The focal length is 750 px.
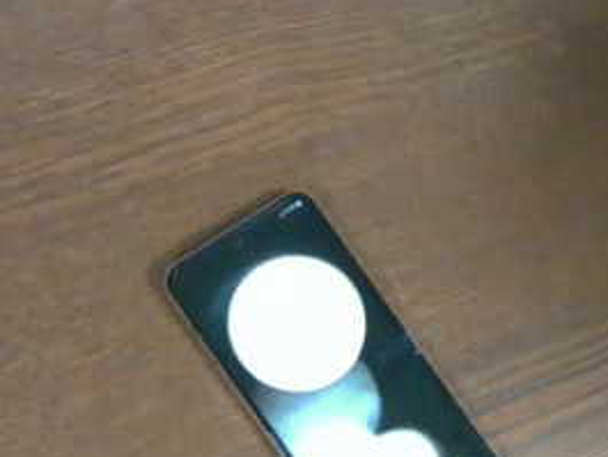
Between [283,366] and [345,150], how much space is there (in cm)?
10.3

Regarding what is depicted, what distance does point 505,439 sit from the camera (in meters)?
0.31

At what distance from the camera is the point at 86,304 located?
1.025 ft

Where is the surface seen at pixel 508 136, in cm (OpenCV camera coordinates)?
(9.9, -4.4, 35.5)

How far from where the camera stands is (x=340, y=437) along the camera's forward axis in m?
0.30

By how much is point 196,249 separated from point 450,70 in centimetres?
14.9

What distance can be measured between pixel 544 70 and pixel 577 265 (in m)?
0.10

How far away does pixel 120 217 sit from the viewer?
324mm

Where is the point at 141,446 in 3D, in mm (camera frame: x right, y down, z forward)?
(-63, 86, 299)

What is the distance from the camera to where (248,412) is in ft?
1.01

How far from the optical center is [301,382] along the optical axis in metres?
0.31

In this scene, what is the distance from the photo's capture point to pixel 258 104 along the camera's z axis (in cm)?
34.5

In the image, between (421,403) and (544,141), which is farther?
(544,141)

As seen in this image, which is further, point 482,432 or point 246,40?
point 246,40

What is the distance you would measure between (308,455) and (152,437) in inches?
2.44

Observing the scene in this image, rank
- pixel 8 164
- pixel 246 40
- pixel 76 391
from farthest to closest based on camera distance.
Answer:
pixel 246 40 > pixel 8 164 > pixel 76 391

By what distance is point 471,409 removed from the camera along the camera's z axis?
31.6 cm

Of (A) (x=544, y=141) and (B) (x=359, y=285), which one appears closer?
(B) (x=359, y=285)

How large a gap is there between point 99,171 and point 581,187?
221 mm

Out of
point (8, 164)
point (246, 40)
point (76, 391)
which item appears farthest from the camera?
point (246, 40)

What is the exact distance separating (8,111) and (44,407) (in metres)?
0.12

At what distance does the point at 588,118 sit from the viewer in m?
0.36

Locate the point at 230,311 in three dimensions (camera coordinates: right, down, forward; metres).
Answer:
(-0.029, 0.034, 0.311)
